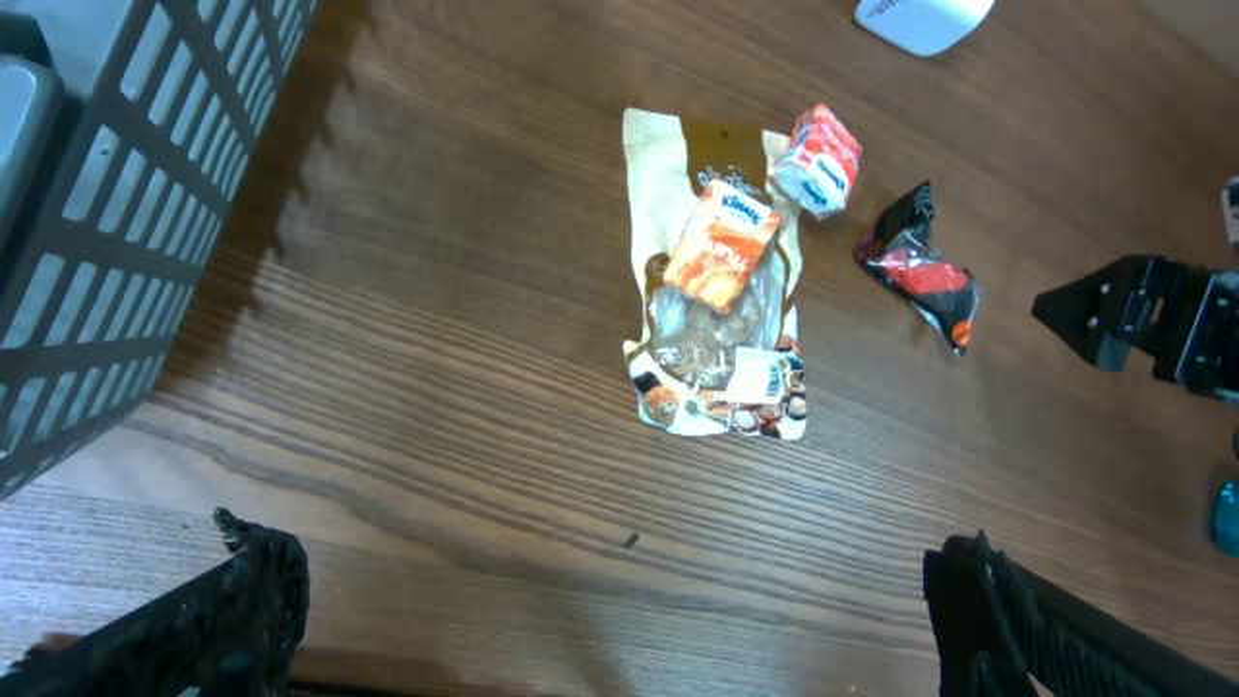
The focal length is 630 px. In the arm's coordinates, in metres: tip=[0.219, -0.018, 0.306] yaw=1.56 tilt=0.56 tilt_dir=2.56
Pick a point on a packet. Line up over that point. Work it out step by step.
Packet: pixel (717, 366)
Going straight down, the gripper lands at: (456, 403)
Offset right in the image ≈ 0.172 m
Offset up in the image ≈ 0.026 m
Image right, in the arm's axes = (cos(yaw), sin(yaw)) = (cos(1.56), sin(1.56)) = (0.011, 1.000)
Image up, in the arm's axes = (-sin(yaw), cos(yaw)) = (-1.000, 0.011)
Move = offset right × image right + offset up × image up = 0.172 × (0.011, 1.000) + 0.026 × (-1.000, 0.011) = (-0.024, 0.172) m
Target = tip + move = (0.219, -0.018) + (-0.024, 0.172) = (0.195, 0.154) m
Distance to move = √((-0.024)² + 0.172²) = 0.174 m
Lined up before the move (within 0.02 m)? 0.174 ≥ 0.02, so no
